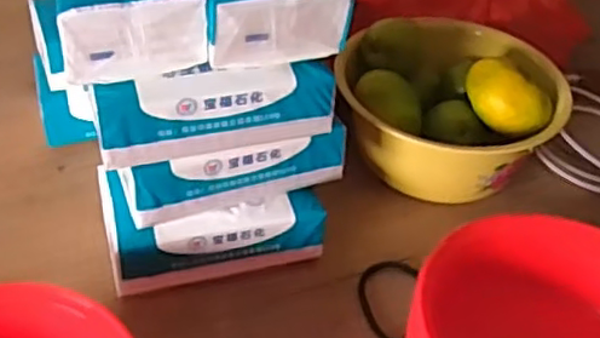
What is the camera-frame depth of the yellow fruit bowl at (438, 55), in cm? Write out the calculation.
Edge pixels: (337, 91), (572, 93)
Physical size across the line of sight: about 20.0 cm
Size in the image = sqrt((572 - 337)^2 + (93 - 91)^2) = 235 px
Focal length: about 750 px
Distance from the camera = focal length * physical size / size in the image = 750 * 20.0 / 235 = 63.8 cm
